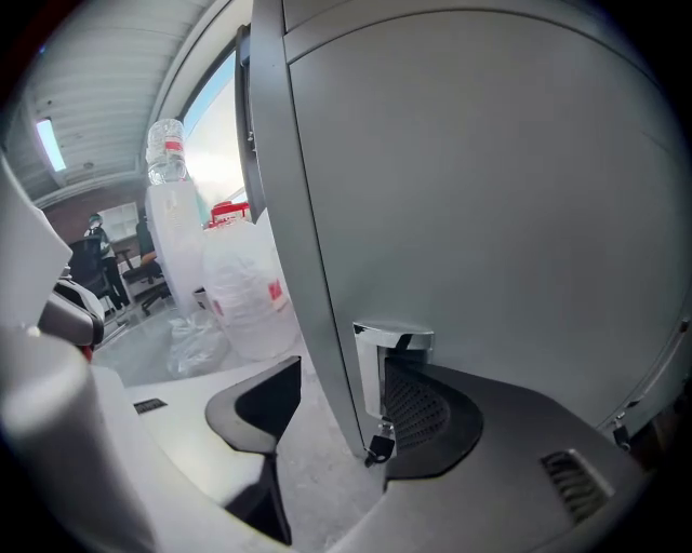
**Question:** Which one is more distant from the lens: the surface at (243, 280) or the surface at (244, 143)?
**Answer:** The surface at (244, 143)

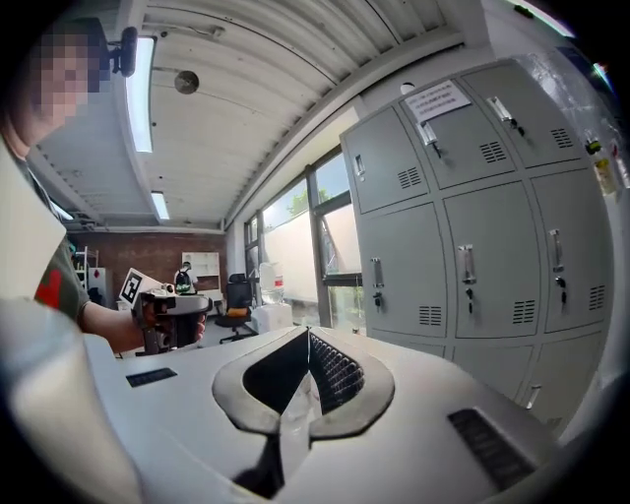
**Question:** Which one is more distant from the lens: the surface at (220, 239) or the surface at (288, 202)?
**Answer:** The surface at (220, 239)

